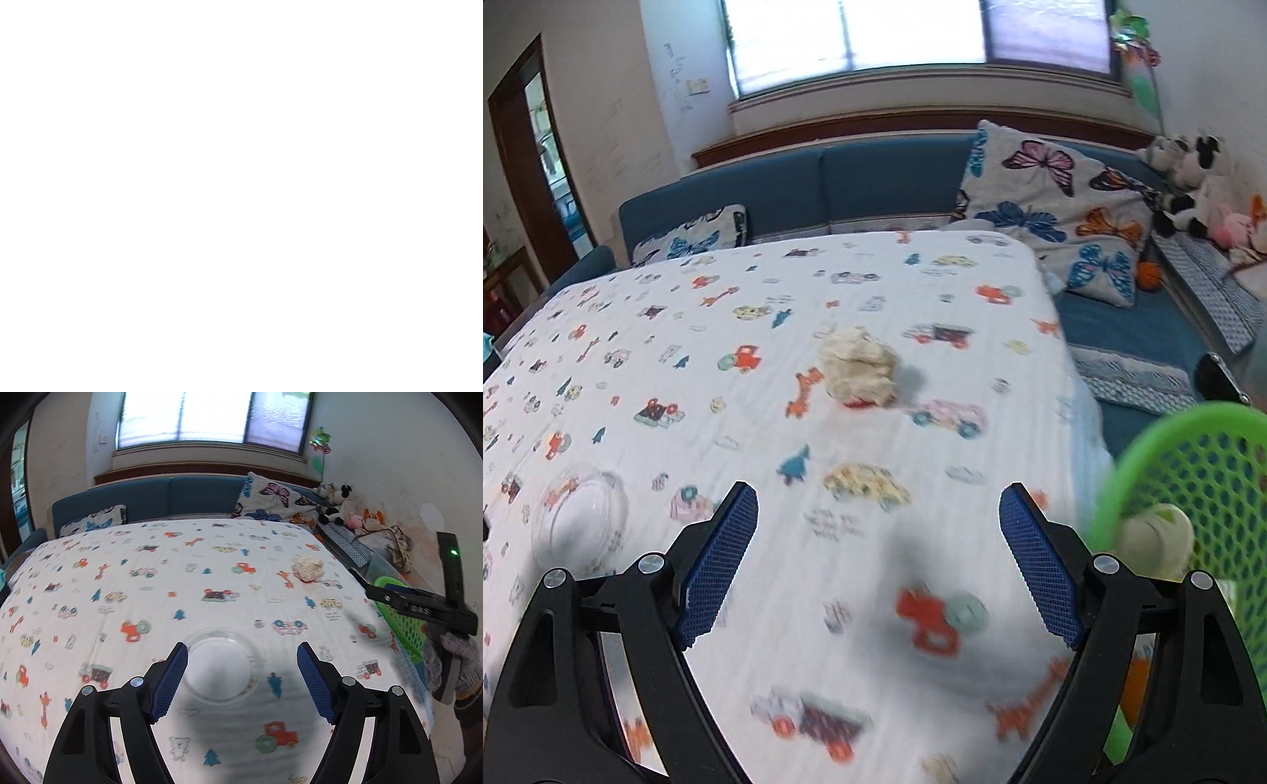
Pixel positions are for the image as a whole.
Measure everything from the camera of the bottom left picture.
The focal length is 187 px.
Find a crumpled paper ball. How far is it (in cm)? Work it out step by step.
Location: (308, 568)
Endpoints: (307, 583), (309, 555)
Apparent size = sqrt((309 - 307)^2 + (583 - 555)^2) = 28 px
Real size ≈ 5.2 cm
Distance from the camera = focal length * real size / apparent size = 187 * 5.2 / 28 = 34.7 cm
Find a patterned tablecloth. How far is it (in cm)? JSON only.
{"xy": [181, 579], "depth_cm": 30.3}
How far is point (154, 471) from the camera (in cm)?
110.4
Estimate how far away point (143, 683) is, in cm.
7.1
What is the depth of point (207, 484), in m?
1.04
